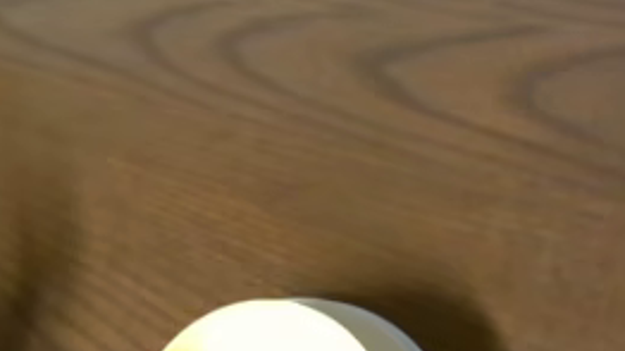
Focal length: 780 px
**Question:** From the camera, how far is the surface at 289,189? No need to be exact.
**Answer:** Roughly 0.48 m from the viewpoint.

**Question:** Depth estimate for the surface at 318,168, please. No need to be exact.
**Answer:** The depth is 0.48 m.

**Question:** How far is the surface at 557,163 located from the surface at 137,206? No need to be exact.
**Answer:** Roughly 0.25 m in a straight line.

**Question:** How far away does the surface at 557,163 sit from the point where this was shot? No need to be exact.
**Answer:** That's 0.43 m.

